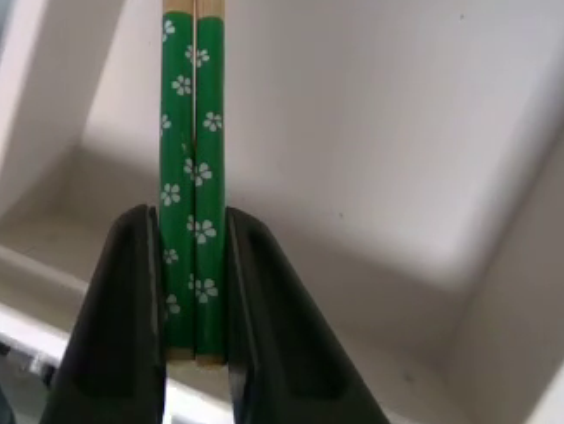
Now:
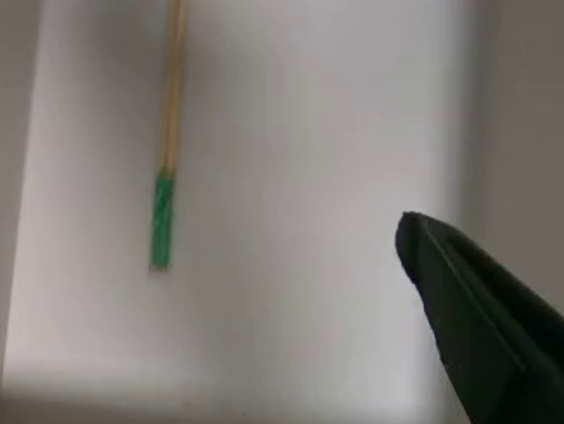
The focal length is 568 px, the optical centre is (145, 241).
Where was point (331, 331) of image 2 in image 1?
[402, 165]
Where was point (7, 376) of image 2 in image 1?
[86, 138]
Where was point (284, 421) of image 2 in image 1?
[328, 235]
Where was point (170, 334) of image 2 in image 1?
[247, 131]
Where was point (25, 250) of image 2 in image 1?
[128, 13]
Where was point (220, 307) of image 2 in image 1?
[303, 116]
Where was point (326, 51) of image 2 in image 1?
out of view
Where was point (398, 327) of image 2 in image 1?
[468, 178]
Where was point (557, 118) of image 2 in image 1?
out of view
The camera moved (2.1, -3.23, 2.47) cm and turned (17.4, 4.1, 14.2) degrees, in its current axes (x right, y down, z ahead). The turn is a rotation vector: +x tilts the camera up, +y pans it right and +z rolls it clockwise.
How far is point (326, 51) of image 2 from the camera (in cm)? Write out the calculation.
Same point in image 1: out of view, so can't triangulate
Estimated depth ≈ 39.4 cm
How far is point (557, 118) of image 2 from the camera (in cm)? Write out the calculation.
Same point in image 1: out of view, so can't triangulate
Estimated depth ≈ 28.5 cm
